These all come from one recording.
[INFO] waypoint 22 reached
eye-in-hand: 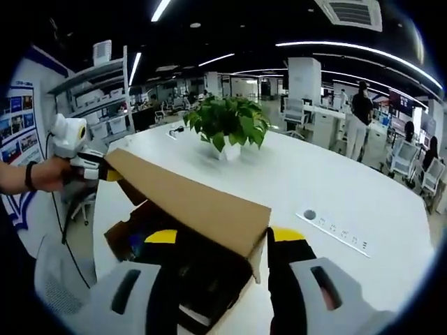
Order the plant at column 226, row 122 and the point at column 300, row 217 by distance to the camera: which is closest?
The point at column 300, row 217.
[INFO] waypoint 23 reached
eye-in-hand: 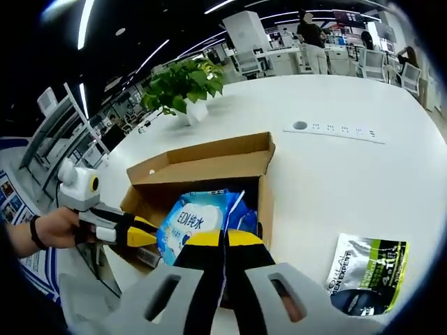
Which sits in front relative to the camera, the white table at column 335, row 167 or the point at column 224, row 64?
The white table at column 335, row 167.
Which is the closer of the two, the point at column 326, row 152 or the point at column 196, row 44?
The point at column 326, row 152.
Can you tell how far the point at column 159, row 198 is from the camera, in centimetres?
Approximately 28.8 centimetres.
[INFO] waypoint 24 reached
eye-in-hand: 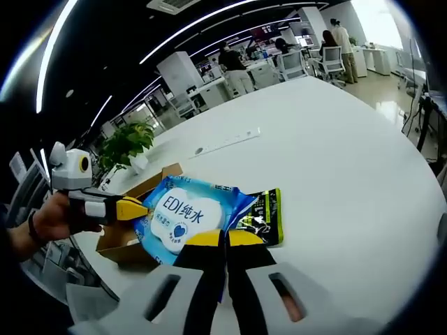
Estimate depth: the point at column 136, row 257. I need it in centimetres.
Approximately 26.7 centimetres.
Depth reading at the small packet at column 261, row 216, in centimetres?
Approximately 25.3 centimetres.
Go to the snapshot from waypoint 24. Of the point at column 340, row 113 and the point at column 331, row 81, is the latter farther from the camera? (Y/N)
Y.
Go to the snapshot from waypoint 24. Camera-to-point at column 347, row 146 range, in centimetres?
Approximately 26.0 centimetres.
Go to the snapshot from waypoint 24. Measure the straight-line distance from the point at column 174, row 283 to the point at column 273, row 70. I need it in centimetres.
Approximately 305.3 centimetres.
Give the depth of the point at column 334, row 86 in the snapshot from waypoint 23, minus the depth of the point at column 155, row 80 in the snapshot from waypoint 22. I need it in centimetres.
-453.8 centimetres.
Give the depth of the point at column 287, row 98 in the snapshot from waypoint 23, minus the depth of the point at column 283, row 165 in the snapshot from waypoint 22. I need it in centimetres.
-13.8 centimetres.
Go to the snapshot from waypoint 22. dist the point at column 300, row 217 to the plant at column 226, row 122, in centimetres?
Approximately 42.2 centimetres.
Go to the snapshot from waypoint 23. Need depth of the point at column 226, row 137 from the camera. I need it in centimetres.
Approximately 44.6 centimetres.
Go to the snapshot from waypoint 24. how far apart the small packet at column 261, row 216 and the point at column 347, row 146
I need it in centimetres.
Approximately 26.7 centimetres.
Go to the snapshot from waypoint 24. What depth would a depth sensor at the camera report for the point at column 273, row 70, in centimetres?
Approximately 226.9 centimetres.
